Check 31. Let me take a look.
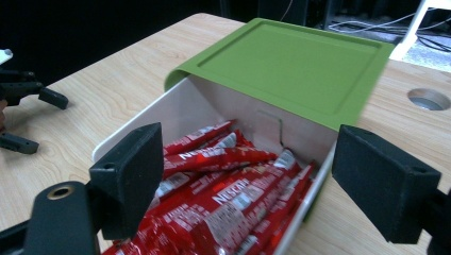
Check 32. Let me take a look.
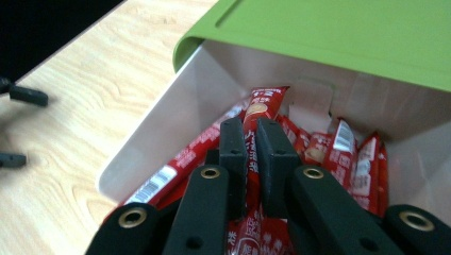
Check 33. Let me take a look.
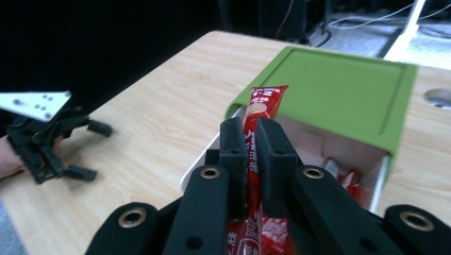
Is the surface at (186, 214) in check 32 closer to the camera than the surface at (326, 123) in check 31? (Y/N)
Y
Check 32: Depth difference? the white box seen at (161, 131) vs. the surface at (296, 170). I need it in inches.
2.5 inches
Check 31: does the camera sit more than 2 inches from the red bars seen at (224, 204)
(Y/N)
Y
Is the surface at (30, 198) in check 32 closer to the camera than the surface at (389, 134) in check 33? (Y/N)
N
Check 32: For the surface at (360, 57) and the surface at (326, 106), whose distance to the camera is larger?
the surface at (326, 106)
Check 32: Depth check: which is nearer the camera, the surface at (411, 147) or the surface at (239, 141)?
the surface at (239, 141)
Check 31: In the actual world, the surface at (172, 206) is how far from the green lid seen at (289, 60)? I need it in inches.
5.7 inches
